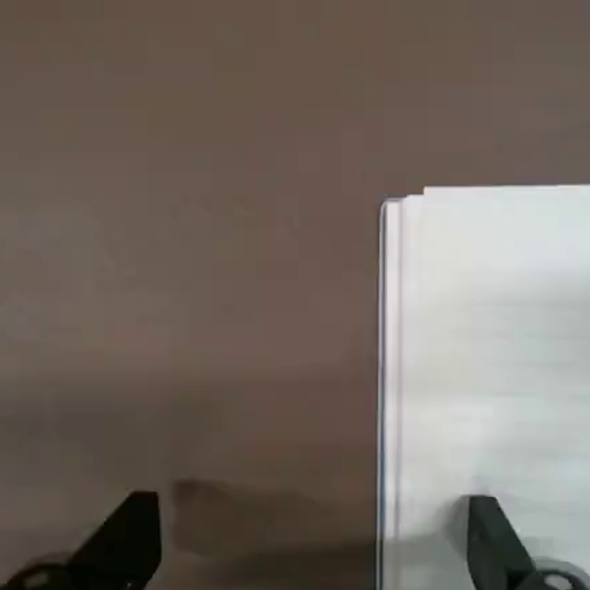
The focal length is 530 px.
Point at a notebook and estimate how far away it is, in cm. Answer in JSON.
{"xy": [577, 334], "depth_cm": 13.9}
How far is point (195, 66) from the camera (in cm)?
15.4
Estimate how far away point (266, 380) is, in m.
0.15
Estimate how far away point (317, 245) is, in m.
0.15
